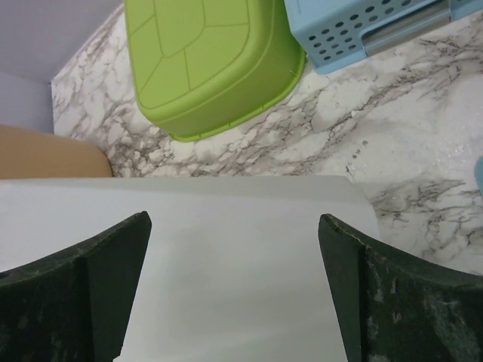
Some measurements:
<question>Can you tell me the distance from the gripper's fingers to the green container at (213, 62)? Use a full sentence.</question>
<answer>The distance from the fingertips to the green container at (213, 62) is 27.3 cm.</answer>
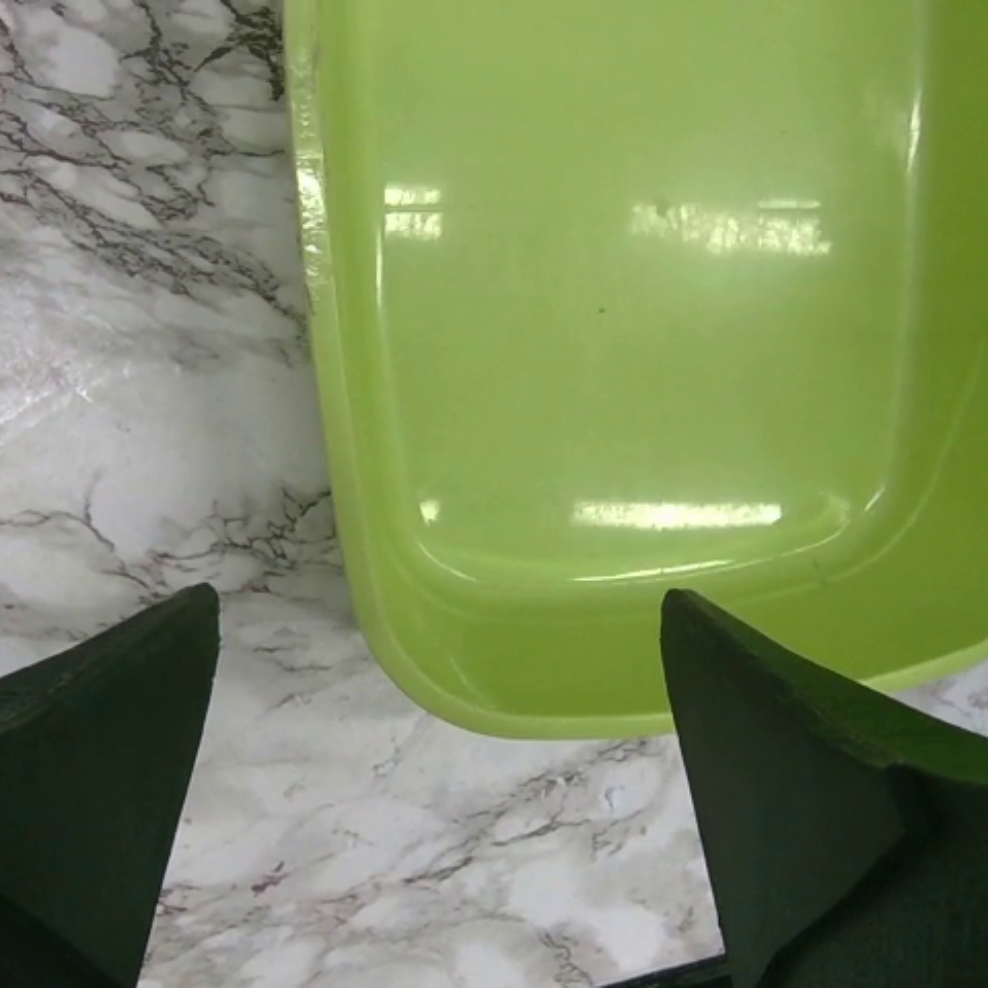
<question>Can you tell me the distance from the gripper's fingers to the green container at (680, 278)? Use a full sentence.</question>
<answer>The distance from the fingertips to the green container at (680, 278) is 22.2 cm.</answer>
